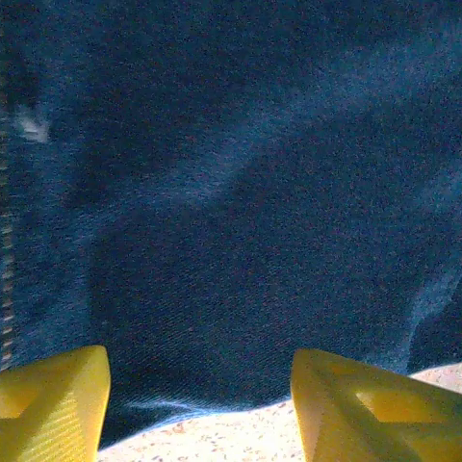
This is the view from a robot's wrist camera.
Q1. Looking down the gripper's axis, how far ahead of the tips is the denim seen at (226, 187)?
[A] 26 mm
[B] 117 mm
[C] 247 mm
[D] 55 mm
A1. D

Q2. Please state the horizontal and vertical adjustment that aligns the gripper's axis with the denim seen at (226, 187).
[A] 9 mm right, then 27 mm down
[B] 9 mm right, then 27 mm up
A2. B

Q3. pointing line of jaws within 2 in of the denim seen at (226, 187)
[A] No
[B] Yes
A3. B

